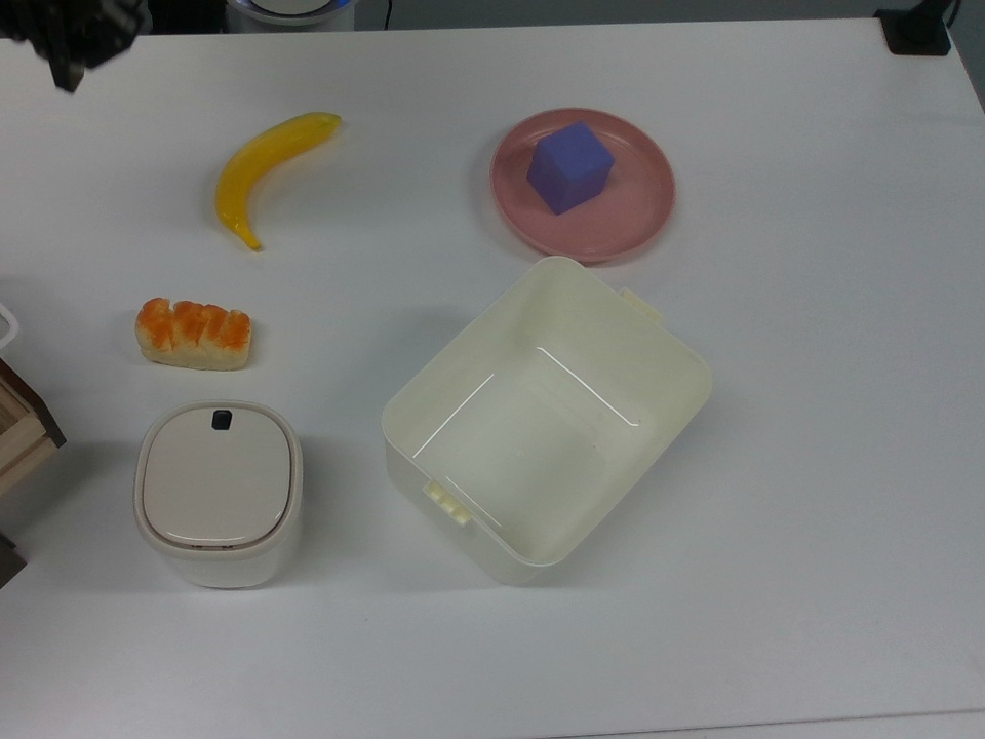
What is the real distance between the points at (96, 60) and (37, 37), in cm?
4.2
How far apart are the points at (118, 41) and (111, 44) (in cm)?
0.6
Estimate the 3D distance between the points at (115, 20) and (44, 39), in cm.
6.6
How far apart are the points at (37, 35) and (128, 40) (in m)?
0.069
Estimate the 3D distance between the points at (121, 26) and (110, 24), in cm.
0.8
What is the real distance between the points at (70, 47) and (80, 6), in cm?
5.7
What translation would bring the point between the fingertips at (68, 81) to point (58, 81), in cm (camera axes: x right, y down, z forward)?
-0.3, 0.4, -1.3
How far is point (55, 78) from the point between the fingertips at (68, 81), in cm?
1.9
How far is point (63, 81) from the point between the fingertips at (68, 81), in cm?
1.9
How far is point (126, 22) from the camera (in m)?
0.613
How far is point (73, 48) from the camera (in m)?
0.648
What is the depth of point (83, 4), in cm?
58.6
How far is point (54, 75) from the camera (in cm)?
67.4
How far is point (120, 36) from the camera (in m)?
0.610
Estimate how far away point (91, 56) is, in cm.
63.3
